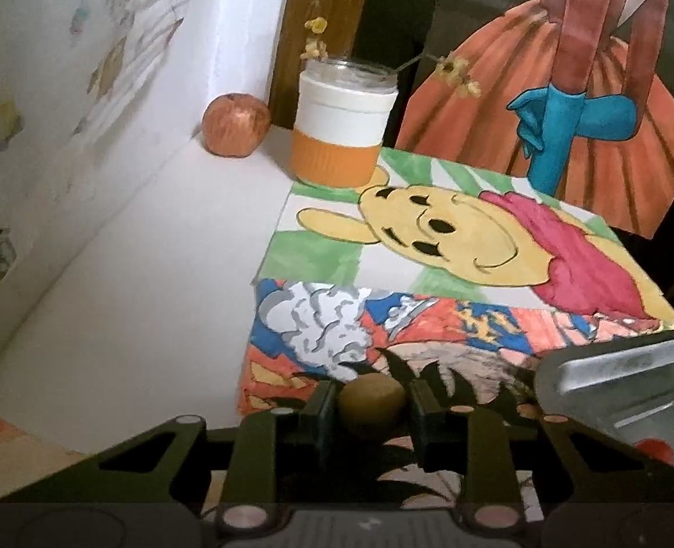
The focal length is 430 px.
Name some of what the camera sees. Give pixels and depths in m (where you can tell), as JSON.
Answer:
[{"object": "metal tray", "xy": [622, 396], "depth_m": 0.221}, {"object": "small round brown fruit", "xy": [370, 398], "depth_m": 0.131}, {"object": "red apple", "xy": [234, 132], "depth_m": 0.371}, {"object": "red fruit", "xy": [657, 452]}]

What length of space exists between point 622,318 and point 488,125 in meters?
0.471

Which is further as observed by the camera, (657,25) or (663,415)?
(657,25)

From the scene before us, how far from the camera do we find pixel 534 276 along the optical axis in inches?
12.74

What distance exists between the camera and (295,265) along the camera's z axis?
0.901 feet

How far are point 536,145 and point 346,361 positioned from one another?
2.018 ft

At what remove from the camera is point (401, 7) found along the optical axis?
0.549m

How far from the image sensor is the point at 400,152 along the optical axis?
1.505ft

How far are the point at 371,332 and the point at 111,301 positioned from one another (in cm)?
14.7

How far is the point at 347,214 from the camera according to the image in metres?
0.347

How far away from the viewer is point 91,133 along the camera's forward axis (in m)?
0.185

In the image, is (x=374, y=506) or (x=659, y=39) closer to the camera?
(x=374, y=506)

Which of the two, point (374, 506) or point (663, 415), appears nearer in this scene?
point (374, 506)

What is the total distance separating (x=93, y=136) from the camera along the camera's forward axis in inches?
7.40

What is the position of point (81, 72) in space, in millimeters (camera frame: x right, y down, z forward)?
(-118, -92, 154)

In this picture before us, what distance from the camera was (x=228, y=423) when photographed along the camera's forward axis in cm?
17.3

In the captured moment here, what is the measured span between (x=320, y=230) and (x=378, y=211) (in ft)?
0.227

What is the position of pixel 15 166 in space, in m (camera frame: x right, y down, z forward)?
(-0.133, -0.045, 0.136)
